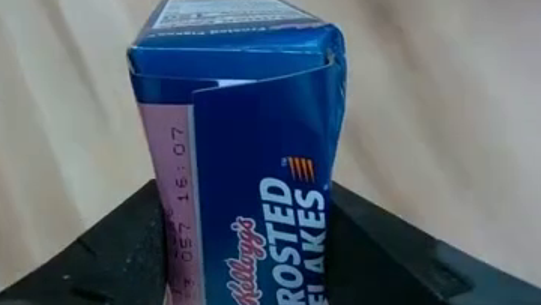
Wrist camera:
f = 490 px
Operator: Find the depth of the spot at (63, 9).
[A] 308.8 cm
[B] 148.4 cm
[C] 34.3 cm
[D] 71.3 cm
Robot: [C] 34.3 cm
Operator: Find the depth of the spot at (516, 108).
[A] 29.8 cm
[B] 14.3 cm
[C] 20.7 cm
[D] 9.9 cm
Robot: [A] 29.8 cm
Operator: Find the depth of the spot at (114, 304).
[A] 3.0 cm
[B] 5.9 cm
Robot: [B] 5.9 cm
Operator: Find the depth of the spot at (175, 157).
[A] 4.9 cm
[B] 8.5 cm
Robot: [B] 8.5 cm
Operator: Find the depth of the spot at (451, 132).
[A] 60.3 cm
[B] 241.8 cm
[C] 30.1 cm
[D] 120.7 cm
Robot: [C] 30.1 cm
